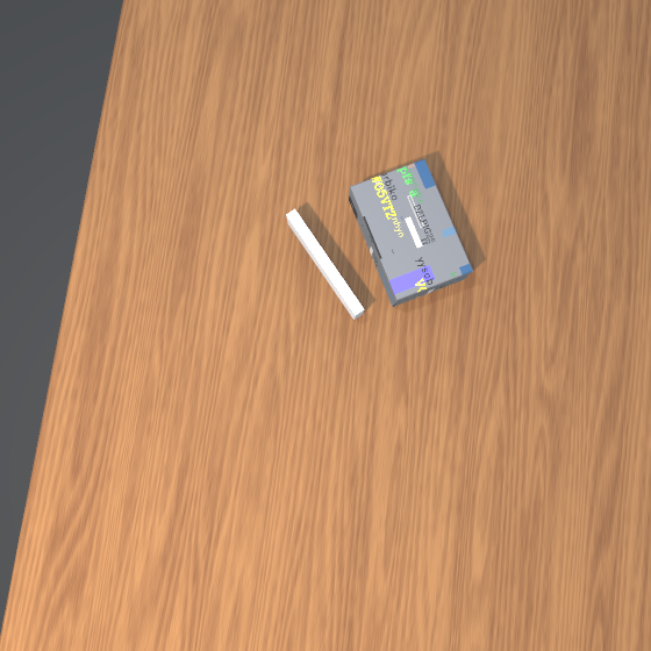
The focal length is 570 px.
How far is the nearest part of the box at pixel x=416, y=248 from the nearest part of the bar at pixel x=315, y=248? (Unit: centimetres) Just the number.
2.4
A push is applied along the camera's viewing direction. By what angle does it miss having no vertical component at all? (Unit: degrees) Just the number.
82
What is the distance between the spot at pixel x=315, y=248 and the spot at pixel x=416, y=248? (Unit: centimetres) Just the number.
7.6
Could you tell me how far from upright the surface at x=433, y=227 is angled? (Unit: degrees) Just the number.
90
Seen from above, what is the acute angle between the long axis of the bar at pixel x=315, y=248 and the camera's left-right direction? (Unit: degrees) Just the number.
56
